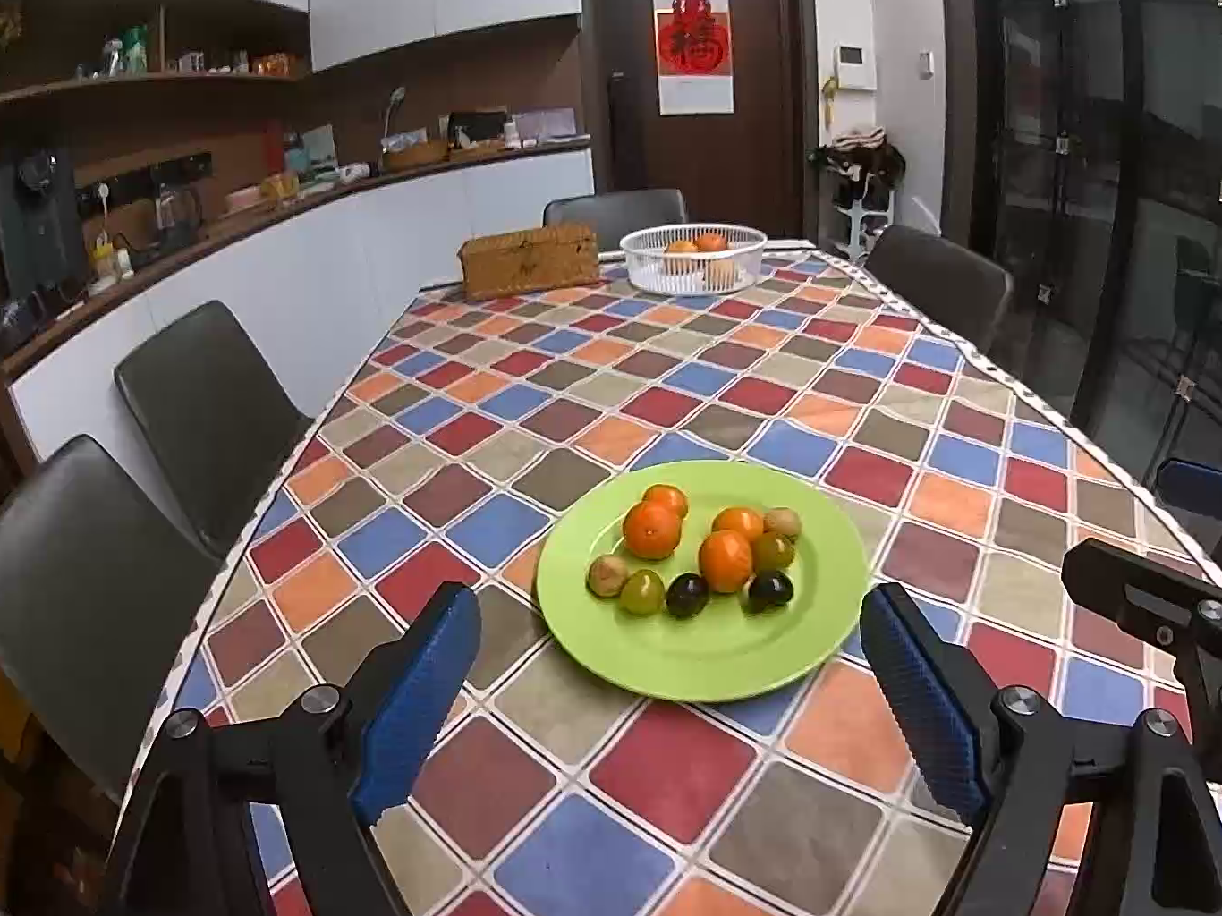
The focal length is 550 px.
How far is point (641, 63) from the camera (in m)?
1.97
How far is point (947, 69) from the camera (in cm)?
143.5
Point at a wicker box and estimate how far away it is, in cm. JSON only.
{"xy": [530, 262], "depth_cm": 94.2}
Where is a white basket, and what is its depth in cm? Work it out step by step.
Location: (649, 272)
Endpoints: (623, 259), (762, 259)
Span in the image = 762 - 623 = 139 px
Real span ~ 23.7 cm
Depth = focal length * real span / span in the image = 550 * 23.7 / 139 = 93.8 cm
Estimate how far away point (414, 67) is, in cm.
164.3
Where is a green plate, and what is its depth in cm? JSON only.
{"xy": [792, 638], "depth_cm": 30.9}
